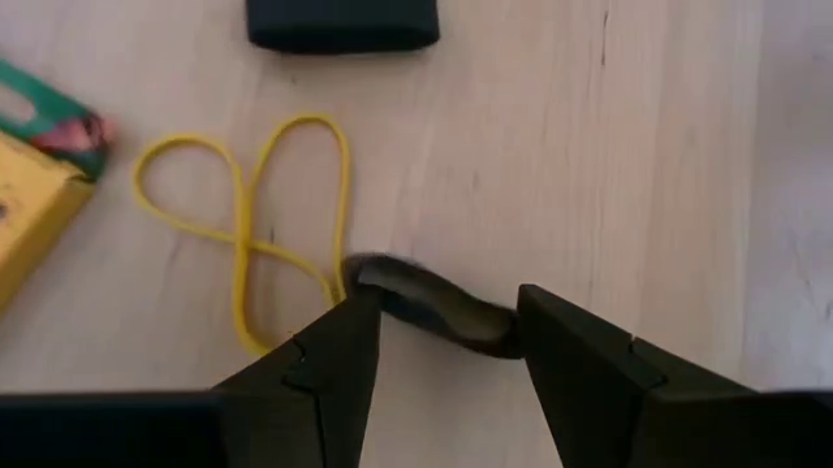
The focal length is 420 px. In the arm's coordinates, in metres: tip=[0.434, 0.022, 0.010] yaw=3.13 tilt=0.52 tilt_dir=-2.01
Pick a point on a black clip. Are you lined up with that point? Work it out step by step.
Black clip: pixel (436, 303)
Spot straight below the gripper: (446, 301)
Gap right in the image ≈ -0.003 m
Gap up in the image ≈ -0.001 m
Image right, in the arm's axes = (cos(yaw), sin(yaw)) = (cos(3.13), sin(3.13)) = (-1.000, 0.012)
Image up, in the arm's axes = (-sin(yaw), cos(yaw)) = (-0.012, -1.000)
Move = gap right × image right + gap up × image up = -0.003 × (-1.000, 0.012) + (-0.001) × (-0.012, -1.000) = (0.003, 0.001) m
Goal = tip + move = (0.434, 0.022) + (0.003, 0.001) = (0.437, 0.023) m
Distance to move = √(0.003² + 0.001²) = 0.003 m
Lined up (within 0.02 m)? 0.003 < 0.02, so yes
